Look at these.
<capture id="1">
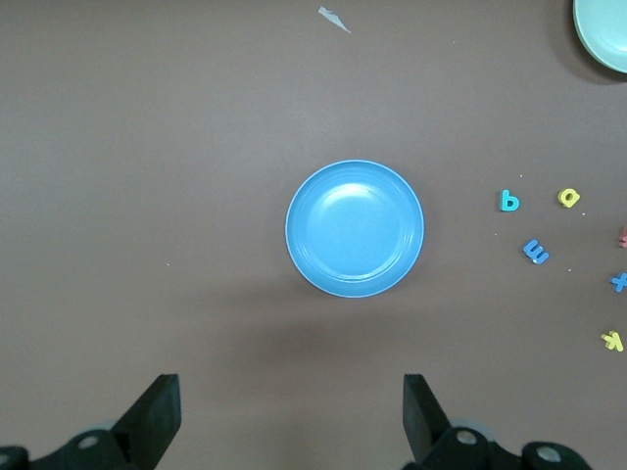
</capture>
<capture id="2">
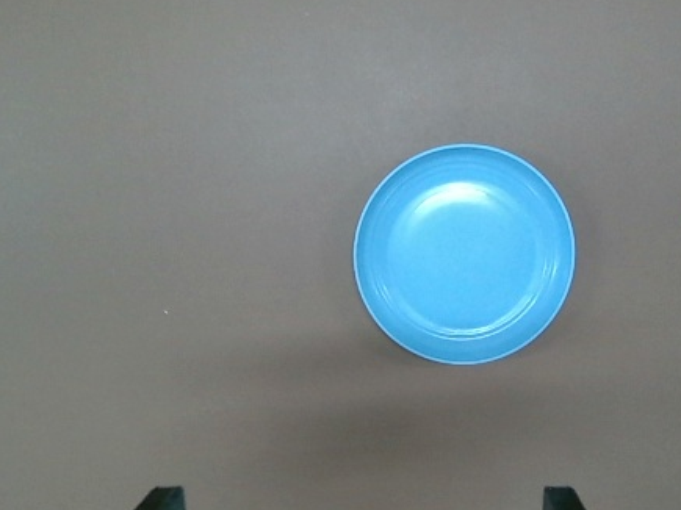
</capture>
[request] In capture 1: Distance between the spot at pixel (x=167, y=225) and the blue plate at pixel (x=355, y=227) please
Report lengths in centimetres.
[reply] 27.8 centimeters
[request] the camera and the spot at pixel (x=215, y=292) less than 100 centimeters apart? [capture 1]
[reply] Yes
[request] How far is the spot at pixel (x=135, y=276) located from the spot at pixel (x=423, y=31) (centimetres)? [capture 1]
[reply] 55.0 centimeters
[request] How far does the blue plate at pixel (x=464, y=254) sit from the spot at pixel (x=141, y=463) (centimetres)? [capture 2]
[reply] 37.2 centimeters
